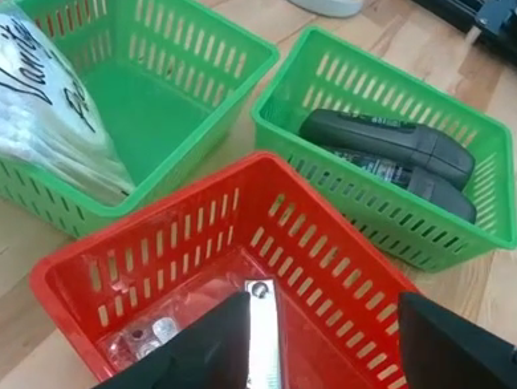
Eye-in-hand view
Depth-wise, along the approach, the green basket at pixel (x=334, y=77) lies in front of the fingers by 21.2 centimetres.
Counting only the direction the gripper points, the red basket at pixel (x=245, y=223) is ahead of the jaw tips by 11.0 centimetres.
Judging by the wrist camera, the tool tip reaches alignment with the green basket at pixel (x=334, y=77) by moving up.
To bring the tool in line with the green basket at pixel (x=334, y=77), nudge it right.
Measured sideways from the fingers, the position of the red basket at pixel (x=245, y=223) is 3.4 centimetres left.
